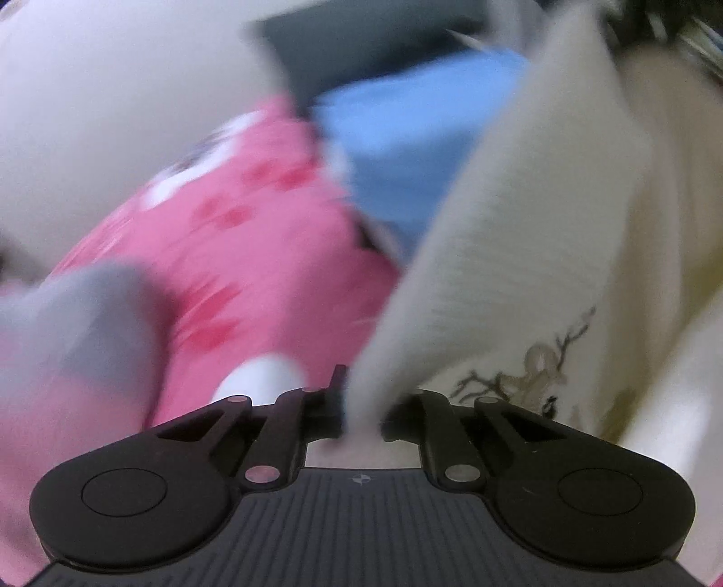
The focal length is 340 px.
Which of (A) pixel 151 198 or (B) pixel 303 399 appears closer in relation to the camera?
(B) pixel 303 399

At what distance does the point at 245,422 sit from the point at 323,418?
2.4 centimetres

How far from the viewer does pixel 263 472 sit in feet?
0.201

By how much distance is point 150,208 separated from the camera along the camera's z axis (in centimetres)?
57.9

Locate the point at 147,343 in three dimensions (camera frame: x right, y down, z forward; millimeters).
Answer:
(-293, 64, 371)

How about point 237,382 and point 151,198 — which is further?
point 151,198

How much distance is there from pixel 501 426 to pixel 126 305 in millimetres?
423

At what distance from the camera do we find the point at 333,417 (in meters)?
0.098

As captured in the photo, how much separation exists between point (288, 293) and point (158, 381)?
22.4 cm

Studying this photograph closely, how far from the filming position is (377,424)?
0.104 m

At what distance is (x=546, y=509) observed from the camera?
47 mm

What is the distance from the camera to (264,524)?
0.047m

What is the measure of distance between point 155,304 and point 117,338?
3.01 inches

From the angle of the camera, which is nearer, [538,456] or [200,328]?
[538,456]

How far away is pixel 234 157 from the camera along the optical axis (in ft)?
1.825

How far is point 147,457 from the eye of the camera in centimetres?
5.7

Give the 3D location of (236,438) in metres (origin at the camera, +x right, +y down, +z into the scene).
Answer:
(-0.034, 0.037, 0.077)

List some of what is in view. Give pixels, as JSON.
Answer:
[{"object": "plain wall", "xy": [113, 113]}]
